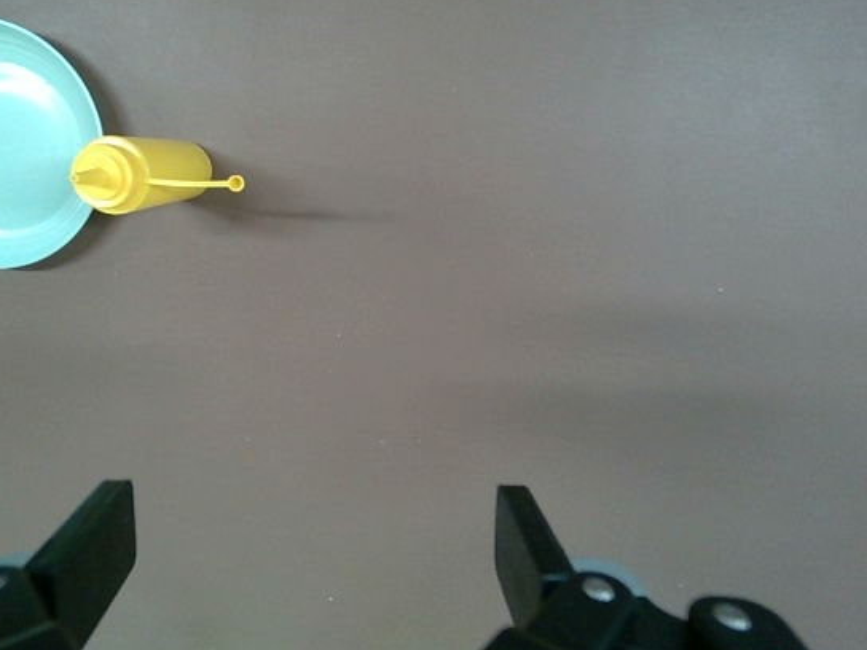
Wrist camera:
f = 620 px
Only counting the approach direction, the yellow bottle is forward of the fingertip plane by 21.6 cm.
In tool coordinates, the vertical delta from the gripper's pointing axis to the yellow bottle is 9.5 cm up.
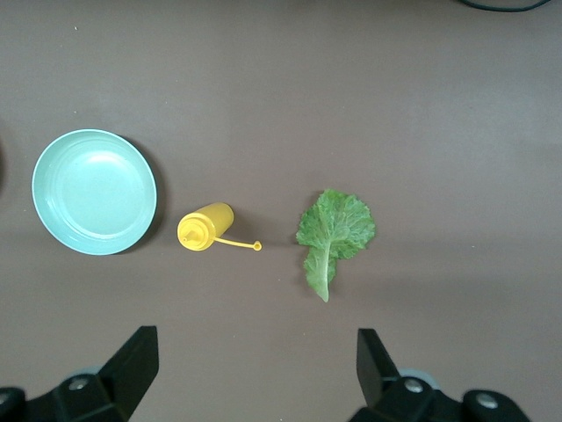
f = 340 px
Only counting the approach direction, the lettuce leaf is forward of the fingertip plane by 37.3 cm.
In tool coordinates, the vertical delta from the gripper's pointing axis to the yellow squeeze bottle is 1.5 cm up.
